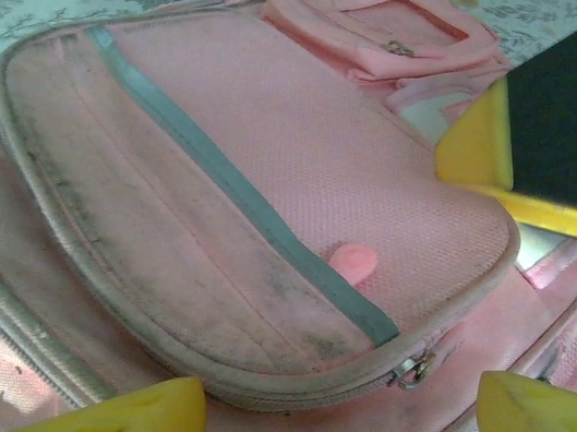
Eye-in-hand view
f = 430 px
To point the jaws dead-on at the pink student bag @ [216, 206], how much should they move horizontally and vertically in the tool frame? 4.0 cm left / 2.2 cm up
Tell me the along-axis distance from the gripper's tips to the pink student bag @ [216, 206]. 5.9 cm
